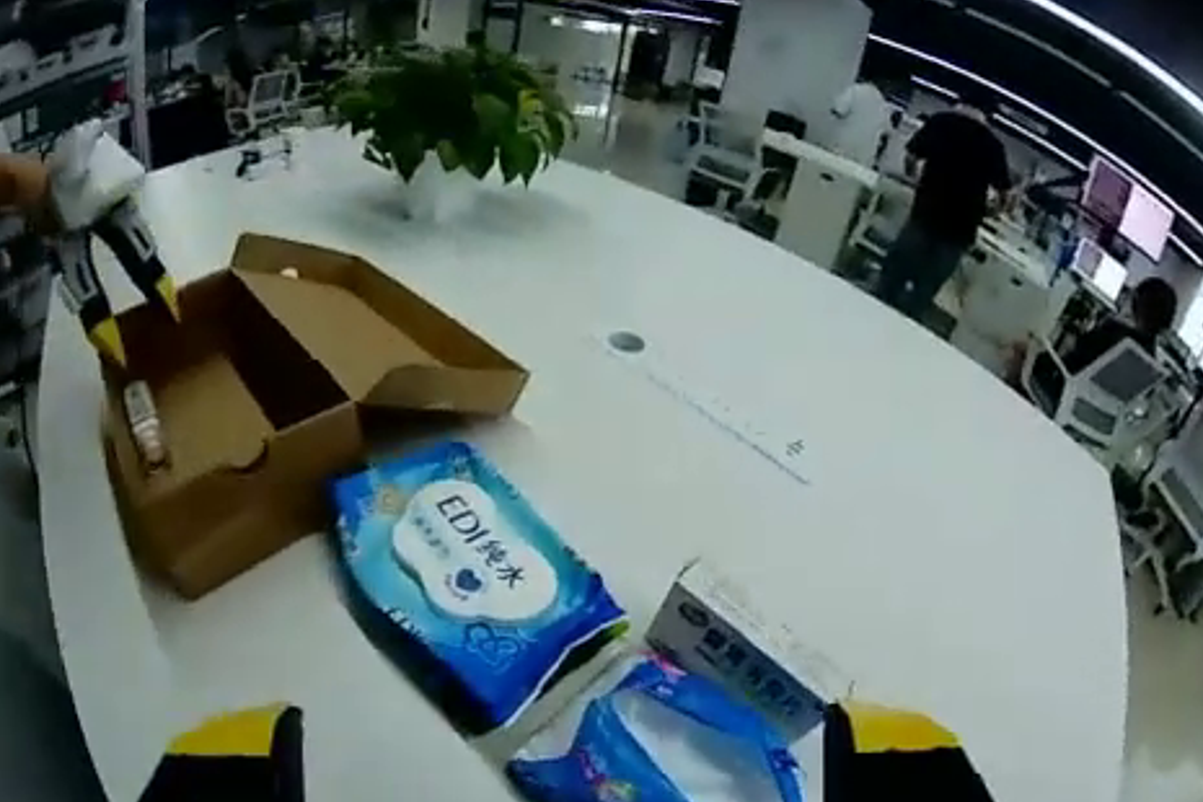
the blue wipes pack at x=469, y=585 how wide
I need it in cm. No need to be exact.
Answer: 12 centimetres
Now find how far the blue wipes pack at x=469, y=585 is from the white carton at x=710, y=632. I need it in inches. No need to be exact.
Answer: 5 inches
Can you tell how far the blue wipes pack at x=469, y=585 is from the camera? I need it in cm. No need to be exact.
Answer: 30 centimetres
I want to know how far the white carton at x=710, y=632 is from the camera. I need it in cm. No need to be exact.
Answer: 28 centimetres
